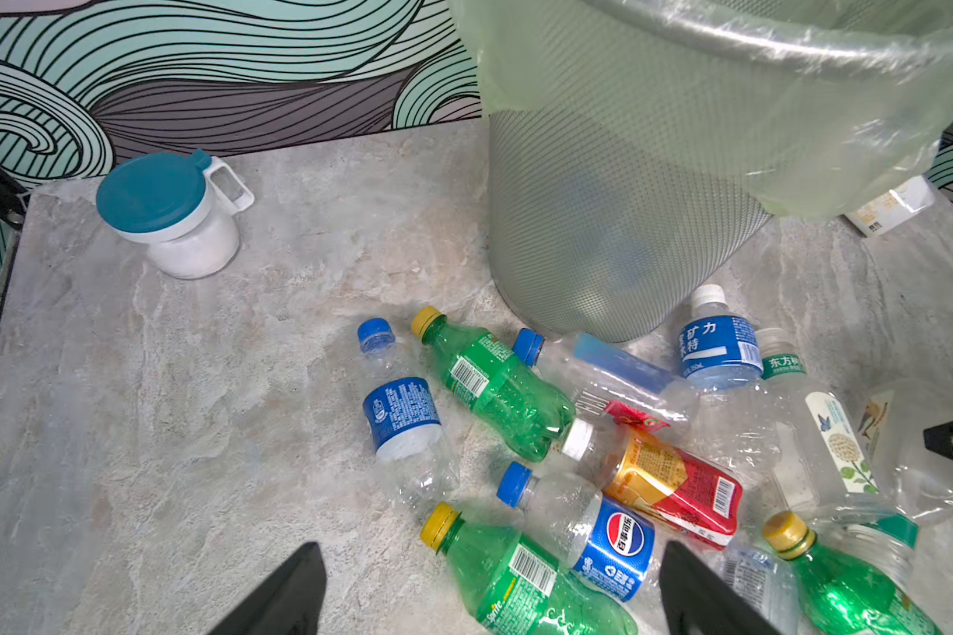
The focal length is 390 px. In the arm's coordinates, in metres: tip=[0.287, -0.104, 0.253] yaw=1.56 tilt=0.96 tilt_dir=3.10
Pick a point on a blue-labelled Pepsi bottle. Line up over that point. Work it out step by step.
Blue-labelled Pepsi bottle: pixel (595, 535)
Where the gripper would land: (474, 559)
Gap right in the picture: about 0.086 m
Gap up in the picture: about 0.013 m
Picture right, in the arm's axes = (cos(yaw), sin(yaw)) = (cos(1.56), sin(1.56)) = (0.011, 1.000)
Picture up, in the arm's axes = (-sin(yaw), cos(yaw)) = (-1.000, 0.011)
Move = gap right * picture right + gap up * picture up = 0.086 * (0.011, 1.000) + 0.013 * (-1.000, 0.011) = (-0.012, 0.086) m
Target = tip + move = (0.287, -0.104) + (-0.012, 0.086) = (0.275, -0.018) m
Length of the move = sqrt((-0.012)^2 + 0.086^2) = 0.087 m
Lined up before the move (within 0.02 m)? 0.087 >= 0.02, so no
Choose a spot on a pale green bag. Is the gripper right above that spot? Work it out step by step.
Pale green bag: pixel (638, 183)
Where the gripper would land: (474, 559)
Gap right in the picture: about 0.084 m
Gap up in the picture: about 0.168 m
Picture right, in the arm's axes = (cos(yaw), sin(yaw)) = (cos(1.56), sin(1.56)) = (0.011, 1.000)
Picture up, in the arm's axes = (-sin(yaw), cos(yaw)) = (-1.000, 0.011)
Move = gap right * picture right + gap up * picture up = 0.084 * (0.011, 1.000) + 0.168 * (-1.000, 0.011) = (-0.167, 0.086) m
Target = tip + move = (0.287, -0.104) + (-0.167, 0.086) = (0.120, -0.018) m
Length of the move = sqrt((-0.167)^2 + 0.086^2) = 0.188 m
Lined up (within 0.02 m)? 0.188 >= 0.02, so no
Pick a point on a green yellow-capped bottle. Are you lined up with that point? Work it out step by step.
Green yellow-capped bottle: pixel (522, 583)
Where the gripper would land: (474, 559)
Gap right in the picture: about 0.032 m
Gap up in the picture: about -0.014 m
Picture right, in the arm's axes = (cos(yaw), sin(yaw)) = (cos(1.56), sin(1.56)) = (0.011, 1.000)
Picture up, in the arm's axes = (-sin(yaw), cos(yaw)) = (-1.000, 0.011)
Move = gap right * picture right + gap up * picture up = 0.032 * (0.011, 1.000) + (-0.014) * (-1.000, 0.011) = (0.014, 0.032) m
Target = tip + move = (0.287, -0.104) + (0.014, 0.032) = (0.301, -0.072) m
Length of the move = sqrt(0.014^2 + 0.032^2) = 0.035 m
Lined up (within 0.02 m)? 0.035 >= 0.02, so no
